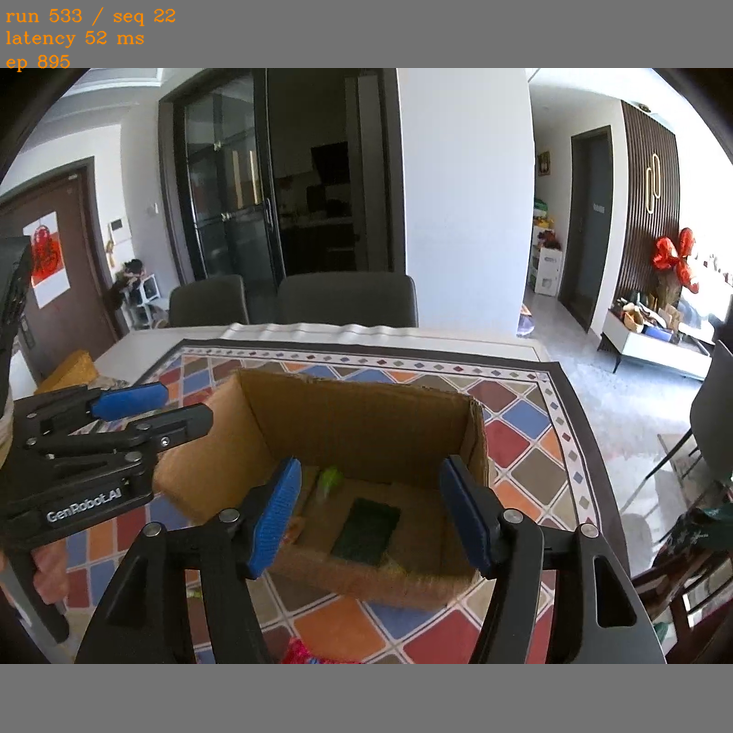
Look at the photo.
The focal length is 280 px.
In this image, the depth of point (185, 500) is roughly 0.184 m.
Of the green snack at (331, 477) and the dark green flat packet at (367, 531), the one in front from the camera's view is the dark green flat packet.
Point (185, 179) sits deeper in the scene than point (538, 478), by 0.876 m.
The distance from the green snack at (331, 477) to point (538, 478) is 0.259 m.
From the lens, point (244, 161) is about 1.125 m away.
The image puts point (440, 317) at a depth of 1.386 m.
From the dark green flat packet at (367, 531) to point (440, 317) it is 1.278 m.
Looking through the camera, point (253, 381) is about 0.263 m away.
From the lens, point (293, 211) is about 3.049 m away.
